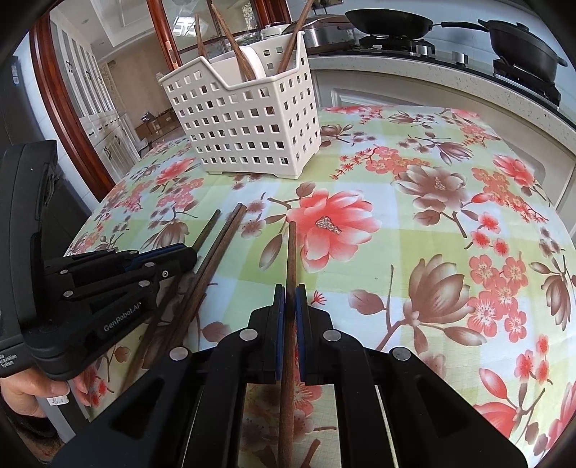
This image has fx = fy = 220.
Compute the depth of the surface at x=340, y=182 in camera coordinates. Round it. -> Maybe 21 centimeters.
What is the distance between the surface at x=340, y=182 and the surface at x=113, y=203, measured point to point? Round it. -> Approximately 42 centimeters.
Depth ordering question: the surface at x=376, y=143 in front of the surface at x=139, y=156 relative to the camera? Reply YES or NO. -> YES.
Compute the depth of the surface at x=167, y=293 in camera coordinates. Round it. -> About 16 centimeters from the camera.
Between the surface at x=167, y=293 and the surface at x=237, y=272, what's the distance? Round it. -> Estimated: 7 centimeters.
Could you check which is nearer to the camera, the surface at x=237, y=272 or the surface at x=261, y=65? -> Should be the surface at x=237, y=272.
What's the depth of the surface at x=113, y=203 in this frame? Round it. -> Somewhere near 33 centimeters.
